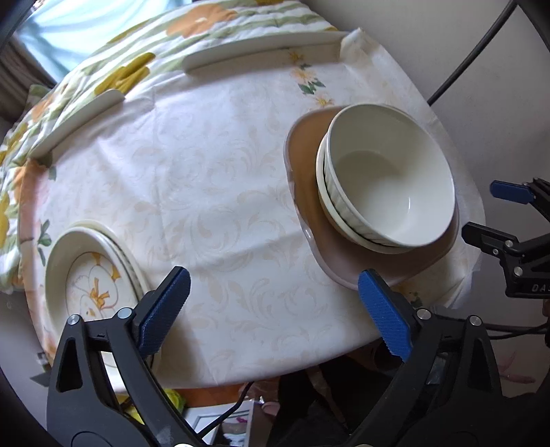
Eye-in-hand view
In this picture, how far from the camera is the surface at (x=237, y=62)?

~21.7 centimeters.

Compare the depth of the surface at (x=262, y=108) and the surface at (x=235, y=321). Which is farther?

The surface at (x=262, y=108).

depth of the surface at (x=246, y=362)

~14.5 centimeters.

